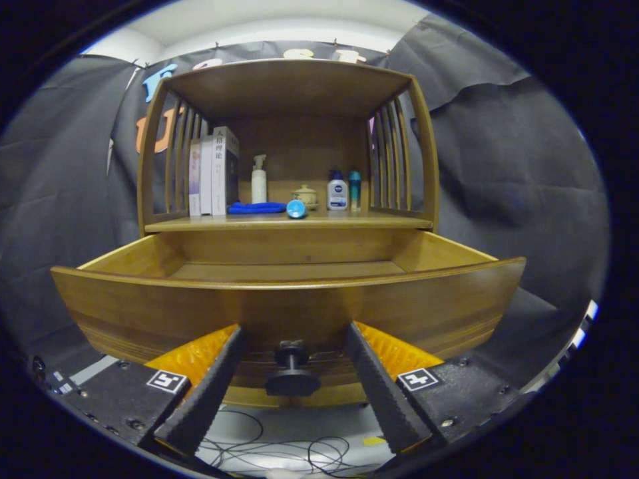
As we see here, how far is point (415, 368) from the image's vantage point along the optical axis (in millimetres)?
79

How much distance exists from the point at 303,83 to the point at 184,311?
1.849 feet

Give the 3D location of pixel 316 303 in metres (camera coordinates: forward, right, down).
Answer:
(0.133, -0.001, 0.047)

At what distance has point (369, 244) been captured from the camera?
46.3 centimetres

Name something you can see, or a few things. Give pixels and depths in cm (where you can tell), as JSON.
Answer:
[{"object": "stiff wooden drawer", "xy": [289, 305], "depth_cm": 13.0}, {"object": "small knob", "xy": [291, 372]}]

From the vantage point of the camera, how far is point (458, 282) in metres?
0.15

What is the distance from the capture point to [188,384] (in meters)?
0.05

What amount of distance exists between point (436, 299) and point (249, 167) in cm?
64.6

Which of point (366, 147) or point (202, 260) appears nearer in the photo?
point (202, 260)

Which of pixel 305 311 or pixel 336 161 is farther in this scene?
pixel 336 161

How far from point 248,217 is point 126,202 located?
960 mm

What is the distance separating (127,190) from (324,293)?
1.24m

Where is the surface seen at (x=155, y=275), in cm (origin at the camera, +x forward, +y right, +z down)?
(29.6, -29.2, 7.5)

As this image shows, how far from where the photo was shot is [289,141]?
0.61m

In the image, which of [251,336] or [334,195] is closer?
[251,336]

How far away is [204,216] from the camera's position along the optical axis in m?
0.44

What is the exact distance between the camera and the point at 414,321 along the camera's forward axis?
0.15 meters

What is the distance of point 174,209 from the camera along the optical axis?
41.4 cm
